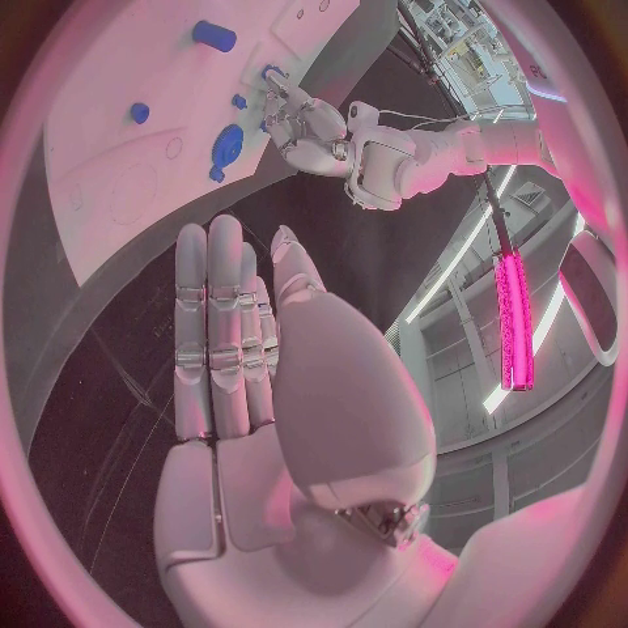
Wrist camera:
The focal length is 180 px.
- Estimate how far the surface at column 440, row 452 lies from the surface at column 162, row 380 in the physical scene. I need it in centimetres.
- The straight-line distance between the surface at column 162, row 380 and the surface at column 440, row 452 is 222.5 centimetres.
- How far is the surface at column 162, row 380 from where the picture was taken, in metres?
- In camera coordinates, the surface at column 162, row 380 has a depth of 0.517 metres.
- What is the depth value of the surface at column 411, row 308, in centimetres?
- The camera sees the surface at column 411, row 308 at a depth of 223.8 centimetres.
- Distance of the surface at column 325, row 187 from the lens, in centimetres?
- From the viewpoint of this photo, the surface at column 325, row 187 is 94.6 centimetres away.
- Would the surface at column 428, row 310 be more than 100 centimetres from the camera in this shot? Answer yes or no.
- Yes.
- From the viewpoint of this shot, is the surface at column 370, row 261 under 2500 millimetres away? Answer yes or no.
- Yes.
